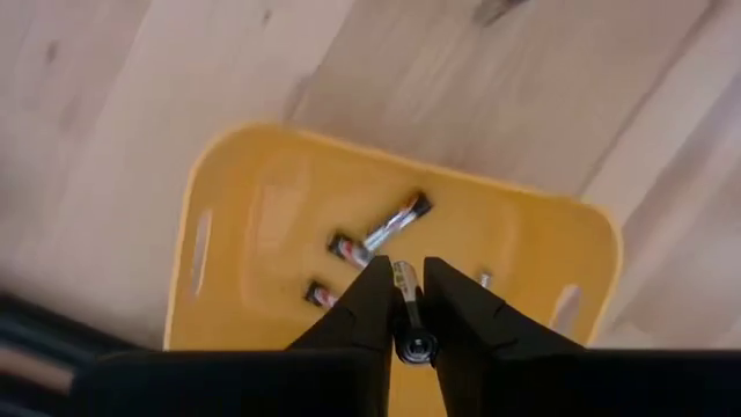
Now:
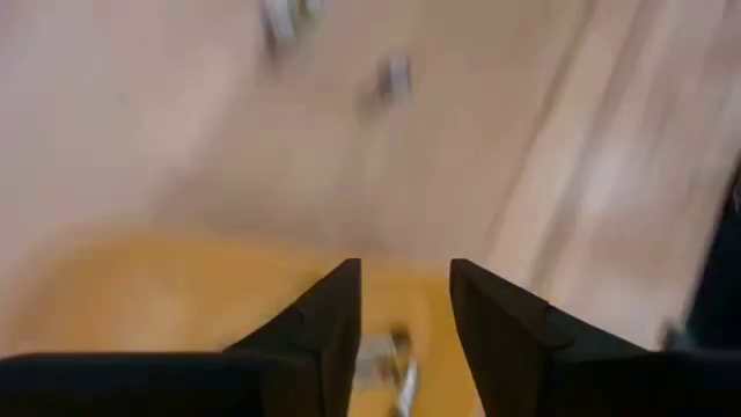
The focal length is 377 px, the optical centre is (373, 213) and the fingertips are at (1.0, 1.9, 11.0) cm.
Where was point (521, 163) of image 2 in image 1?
[653, 90]
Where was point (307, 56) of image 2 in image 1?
out of view
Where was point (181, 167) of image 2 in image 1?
[310, 74]
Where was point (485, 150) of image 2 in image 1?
[612, 72]
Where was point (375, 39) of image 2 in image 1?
out of view
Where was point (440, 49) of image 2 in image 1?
out of view
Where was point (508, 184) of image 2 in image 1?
[632, 113]
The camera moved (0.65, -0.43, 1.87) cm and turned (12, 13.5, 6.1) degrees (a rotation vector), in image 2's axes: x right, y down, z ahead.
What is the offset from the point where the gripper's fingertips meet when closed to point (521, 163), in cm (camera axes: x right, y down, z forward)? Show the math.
Match in image 1: (653, 90)
Lens distortion: small
Corrected for the turn = (653, 90) rotated by (-12, -13.5, -6.1) degrees = (517, 163)
Disparity in x = 517 - 521 = -4 px, too small to triangulate
Depth ≈ 27.1 cm
Right of the camera = (x - centre x) * depth / focal length = (521 - 373) * 27.1 / 377 = 10.6 cm
Down from the camera = (y - centre y) * depth / focal length = (163 - 213) * 27.1 / 377 = -3.6 cm
From the fingertips = (right, down, depth) - fingertips = (10.6, -3.6, 27.1) - (1.0, 1.9, 11.0) = (9.6, -5.5, 16.1) cm
Between the fingers? no
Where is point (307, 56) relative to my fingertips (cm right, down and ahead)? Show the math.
Match in image 1: out of view, so can't triangulate
Depth ≈ 21.7 cm
Right of the camera = (x - centre x) * depth / focal length = (307 - 373) * 21.7 / 377 = -3.8 cm
Down from the camera = (y - centre y) * depth / focal length = (56 - 213) * 21.7 / 377 = -9.0 cm
From the fingertips = (right, down, depth) - fingertips = (-3.8, -9.0, 21.7) - (1.0, 1.9, 11.0) = (-4.8, -10.9, 10.7) cm
Between the fingers? no
